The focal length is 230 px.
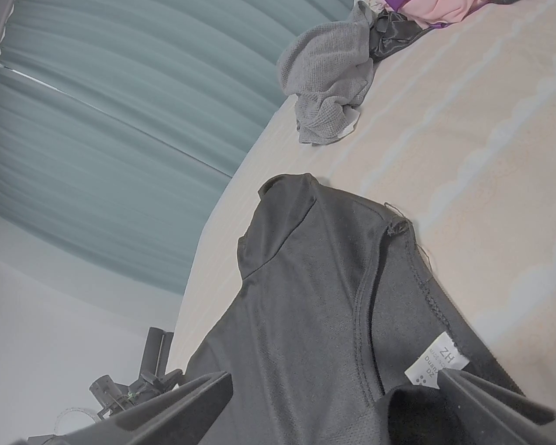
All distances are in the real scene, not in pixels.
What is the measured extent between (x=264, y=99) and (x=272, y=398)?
1559 mm

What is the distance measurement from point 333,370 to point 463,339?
0.278ft

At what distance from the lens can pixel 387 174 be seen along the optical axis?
0.174m

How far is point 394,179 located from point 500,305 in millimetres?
123

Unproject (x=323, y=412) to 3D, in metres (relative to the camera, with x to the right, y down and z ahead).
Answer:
(0.024, 0.121, 0.112)

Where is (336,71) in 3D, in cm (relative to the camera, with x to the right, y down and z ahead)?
(7.2, -21.7, 28.9)

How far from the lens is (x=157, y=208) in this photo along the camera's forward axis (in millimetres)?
1864

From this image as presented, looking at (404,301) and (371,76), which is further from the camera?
(371,76)

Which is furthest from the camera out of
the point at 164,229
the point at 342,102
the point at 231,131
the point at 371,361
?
the point at 164,229

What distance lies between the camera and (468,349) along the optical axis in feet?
0.215

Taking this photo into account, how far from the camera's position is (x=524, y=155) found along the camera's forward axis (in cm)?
7.8

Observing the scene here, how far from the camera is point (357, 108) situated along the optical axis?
0.292 m

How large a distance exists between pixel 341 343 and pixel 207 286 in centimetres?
57.0

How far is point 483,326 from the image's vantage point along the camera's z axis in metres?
0.066

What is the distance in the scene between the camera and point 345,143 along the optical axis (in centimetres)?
26.9

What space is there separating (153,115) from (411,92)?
1.705 m

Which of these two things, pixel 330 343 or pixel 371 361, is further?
pixel 330 343

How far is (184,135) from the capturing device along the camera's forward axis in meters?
1.540

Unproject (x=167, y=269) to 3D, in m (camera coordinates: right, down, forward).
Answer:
(-1.156, 0.443, 2.261)

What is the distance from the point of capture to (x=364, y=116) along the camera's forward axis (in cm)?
26.1

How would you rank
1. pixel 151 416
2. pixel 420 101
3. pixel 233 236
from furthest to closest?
pixel 233 236
pixel 420 101
pixel 151 416

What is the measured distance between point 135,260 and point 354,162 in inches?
98.74

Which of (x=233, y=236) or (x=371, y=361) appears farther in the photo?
(x=233, y=236)
